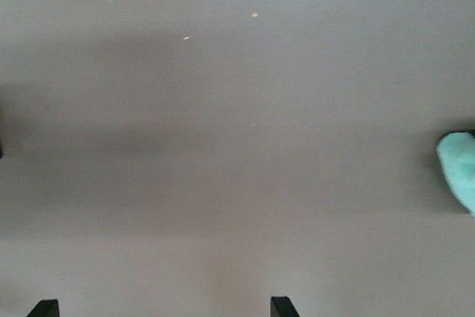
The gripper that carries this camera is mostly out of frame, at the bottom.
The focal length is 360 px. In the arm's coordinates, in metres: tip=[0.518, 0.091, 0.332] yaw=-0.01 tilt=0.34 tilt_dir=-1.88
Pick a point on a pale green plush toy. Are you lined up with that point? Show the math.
Pale green plush toy: pixel (465, 173)
Where the gripper would land: (204, 110)
Gap right in the picture ~ 0.303 m
Gap up in the picture ~ -0.050 m
Picture right, in the arm's axes = (cos(yaw), sin(yaw)) = (cos(-0.01), sin(-0.01)) = (1.000, -0.010)
Picture up, in the arm's axes = (-sin(yaw), cos(yaw)) = (0.010, 1.000)
Move = gap right * picture right + gap up * picture up = 0.303 * (1.000, -0.010) + (-0.050) * (0.010, 1.000) = (0.302, -0.053) m
New position = tip + move = (0.518, 0.091) + (0.302, -0.053) = (0.820, 0.038) m
Length of the move = sqrt(0.302**2 + (-0.053)**2) = 0.307 m
Lined up (within 0.02 m)? 0.307 >= 0.02, so no
